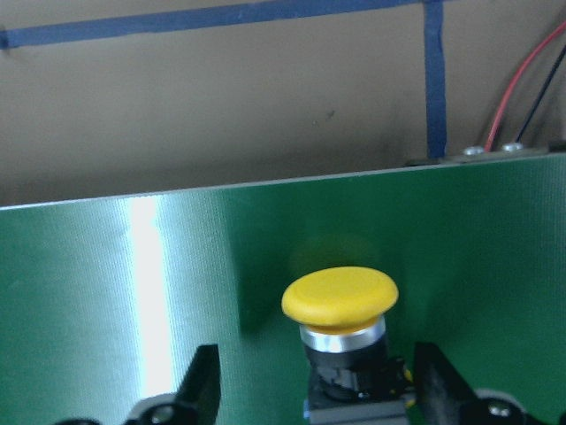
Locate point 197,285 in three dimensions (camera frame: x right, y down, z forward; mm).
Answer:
(-35, 29, 166)

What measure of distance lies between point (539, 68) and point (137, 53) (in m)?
0.215

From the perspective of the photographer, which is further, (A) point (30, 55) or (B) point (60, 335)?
(A) point (30, 55)

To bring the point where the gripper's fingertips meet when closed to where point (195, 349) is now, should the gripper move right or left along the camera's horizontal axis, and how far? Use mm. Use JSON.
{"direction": "left", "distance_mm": 49}

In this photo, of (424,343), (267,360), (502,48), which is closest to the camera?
(424,343)

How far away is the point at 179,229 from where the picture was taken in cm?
16.4

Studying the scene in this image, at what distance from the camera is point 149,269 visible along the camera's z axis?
0.167 m

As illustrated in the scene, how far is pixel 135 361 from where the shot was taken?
0.172 meters

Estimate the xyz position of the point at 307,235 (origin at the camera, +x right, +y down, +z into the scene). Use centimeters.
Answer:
(0.9, 0.9, 16.1)

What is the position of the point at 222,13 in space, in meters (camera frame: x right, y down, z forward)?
(-0.034, -0.107, 0.221)

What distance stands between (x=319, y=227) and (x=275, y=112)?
0.091 metres

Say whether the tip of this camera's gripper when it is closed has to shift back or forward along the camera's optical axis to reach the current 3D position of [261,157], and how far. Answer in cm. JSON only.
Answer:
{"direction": "forward", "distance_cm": 6.8}

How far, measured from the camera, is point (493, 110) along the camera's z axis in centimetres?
21.7

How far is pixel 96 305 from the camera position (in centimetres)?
17.0

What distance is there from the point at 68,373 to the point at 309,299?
0.112 meters

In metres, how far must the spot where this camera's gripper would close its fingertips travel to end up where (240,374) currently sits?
0.033

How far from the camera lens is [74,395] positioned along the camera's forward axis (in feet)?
0.574

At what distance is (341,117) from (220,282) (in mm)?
113

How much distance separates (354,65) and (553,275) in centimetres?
13.7

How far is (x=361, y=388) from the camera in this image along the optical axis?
0.444 feet

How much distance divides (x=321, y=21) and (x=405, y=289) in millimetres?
146

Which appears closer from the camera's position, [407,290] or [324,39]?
[407,290]

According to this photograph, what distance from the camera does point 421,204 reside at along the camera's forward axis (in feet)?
0.513

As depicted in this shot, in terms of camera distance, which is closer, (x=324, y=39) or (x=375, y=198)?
(x=375, y=198)

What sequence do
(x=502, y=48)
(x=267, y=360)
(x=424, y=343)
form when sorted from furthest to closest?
(x=502, y=48) → (x=267, y=360) → (x=424, y=343)

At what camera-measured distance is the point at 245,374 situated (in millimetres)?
169

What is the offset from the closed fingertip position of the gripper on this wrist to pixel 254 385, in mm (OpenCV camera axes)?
(-24, 13, 9)
